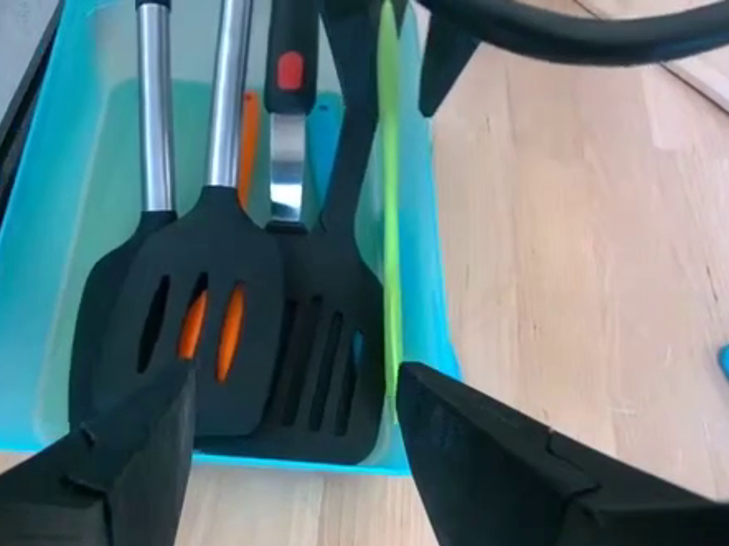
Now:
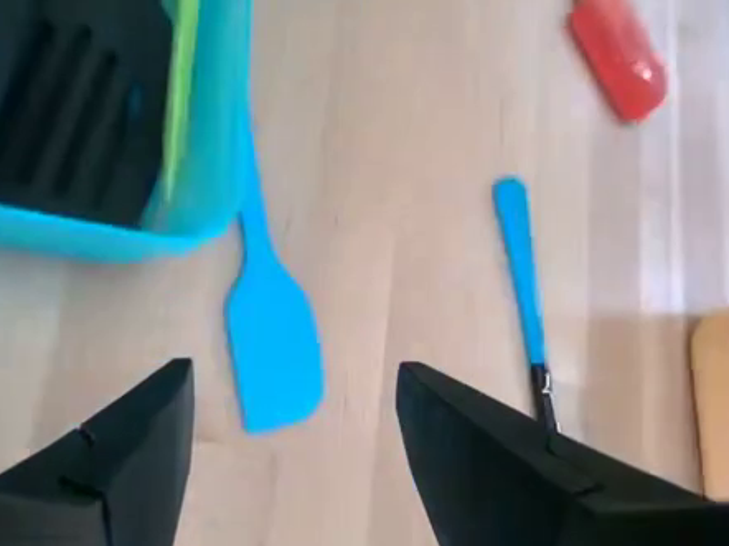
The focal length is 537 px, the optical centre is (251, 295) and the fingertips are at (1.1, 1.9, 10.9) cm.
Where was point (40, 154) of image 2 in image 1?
[297, 399]
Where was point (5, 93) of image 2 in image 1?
[272, 359]
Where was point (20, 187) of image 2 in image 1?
[287, 426]
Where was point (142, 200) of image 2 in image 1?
[375, 431]
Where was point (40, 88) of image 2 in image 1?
[292, 349]
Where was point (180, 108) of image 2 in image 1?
[395, 348]
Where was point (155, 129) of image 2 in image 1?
[377, 367]
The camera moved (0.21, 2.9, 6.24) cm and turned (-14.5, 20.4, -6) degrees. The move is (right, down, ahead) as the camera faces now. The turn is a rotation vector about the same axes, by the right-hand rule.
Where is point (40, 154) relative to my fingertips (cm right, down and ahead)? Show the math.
In image 1: (297, 399)
Lens distortion: small
Without the rotation = (297, 399) rotated by (14.5, -20.4, 6) degrees = (98, 256)
Parallax in y = 256 - 154 = 102 px
Pixels from centre = 256 - 295 = -39 px
Depth = (focal length × move down - pixels from centre × move ahead) / parallax = (537 × 2.9 - (-39) × 6.24) / 102 = (1557.3 - (-243.36)) / 102 = 1800.66 / 102 = 17.7 cm
Right of the camera = (x - centre x) × depth / focal length = (40 - 251) × 17.7 / 537 = -7.0 cm
Down from the camera = (y - centre y) × depth / focal length = (154 - 295) × 17.7 / 537 = -4.6 cm
From the fingertips = (right, down, depth) - fingertips = (-7.0, -4.6, 17.7) - (1.1, 1.9, 10.9) = (-8.1, -6.5, 6.8) cm
Would closing now pinch that exact spot? no
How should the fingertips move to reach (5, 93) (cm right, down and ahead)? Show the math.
In image 1: (272, 359)
Lens distortion: small
Without the rotation = (272, 359) rotated by (14.5, -20.4, 6) degrees = (74, 212)
Parallax in y = 212 - 93 = 119 px
Pixels from centre = 212 - 295 = -83 px
Depth = (focal length × move down - pixels from centre × move ahead) / parallax = (537 × 2.9 - (-83) × 6.24) / 119 = (1557.3 - (-517.92)) / 119 = 2075.22 / 119 = 17.4 cm
Right of the camera = (x - centre x) × depth / focal length = (5 - 251) × 17.4 / 537 = -8.0 cm
Down from the camera = (y - centre y) × depth / focal length = (93 - 295) × 17.4 / 537 = -6.5 cm
From the fingertips = (right, down, depth) - fingertips = (-8.0, -6.5, 17.4) - (1.1, 1.9, 10.9) = (-9.1, -8.4, 6.5) cm
Would closing now pinch that exact spot? no
